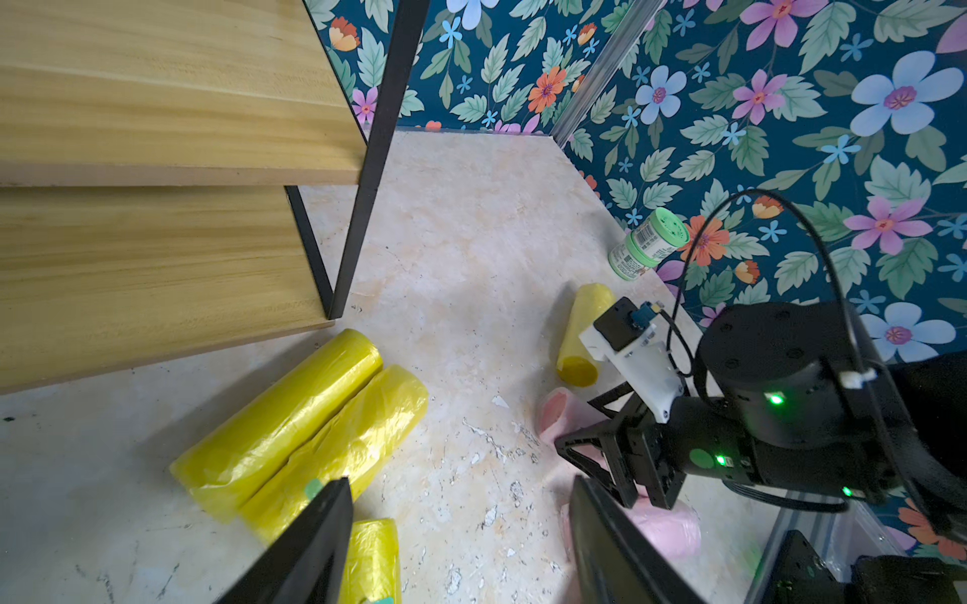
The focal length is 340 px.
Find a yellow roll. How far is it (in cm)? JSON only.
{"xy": [236, 458], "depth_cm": 21.0}
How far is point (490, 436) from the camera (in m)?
0.34
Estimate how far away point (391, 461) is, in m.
0.29
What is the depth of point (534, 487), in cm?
33.2
